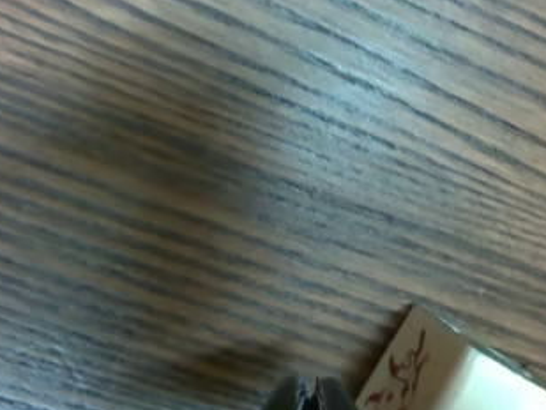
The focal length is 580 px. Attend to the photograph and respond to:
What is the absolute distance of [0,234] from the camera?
10.9 centimetres

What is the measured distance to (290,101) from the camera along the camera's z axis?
0.113 metres

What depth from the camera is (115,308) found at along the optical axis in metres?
0.113

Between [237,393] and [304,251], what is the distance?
0.104ft

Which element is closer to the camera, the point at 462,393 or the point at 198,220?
the point at 462,393

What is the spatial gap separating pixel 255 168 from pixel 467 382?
0.179 feet

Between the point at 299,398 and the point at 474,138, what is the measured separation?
66 mm

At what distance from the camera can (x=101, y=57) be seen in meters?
0.108

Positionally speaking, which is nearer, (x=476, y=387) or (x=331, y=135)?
(x=476, y=387)

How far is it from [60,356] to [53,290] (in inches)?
0.50

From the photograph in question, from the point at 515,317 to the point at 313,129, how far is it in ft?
0.198

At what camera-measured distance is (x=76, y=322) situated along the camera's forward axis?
112 mm

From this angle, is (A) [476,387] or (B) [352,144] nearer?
(A) [476,387]

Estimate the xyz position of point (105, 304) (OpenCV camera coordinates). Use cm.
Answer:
(-3.2, 1.9, 11.3)

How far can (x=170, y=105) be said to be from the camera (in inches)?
4.34

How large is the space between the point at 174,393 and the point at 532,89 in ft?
0.319

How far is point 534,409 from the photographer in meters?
0.092

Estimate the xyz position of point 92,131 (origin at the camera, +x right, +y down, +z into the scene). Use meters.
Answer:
(-0.033, -0.014, 0.109)

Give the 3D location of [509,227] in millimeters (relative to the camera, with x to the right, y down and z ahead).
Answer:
(51, 5, 120)

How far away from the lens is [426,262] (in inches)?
4.68

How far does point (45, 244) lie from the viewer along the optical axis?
0.110 m
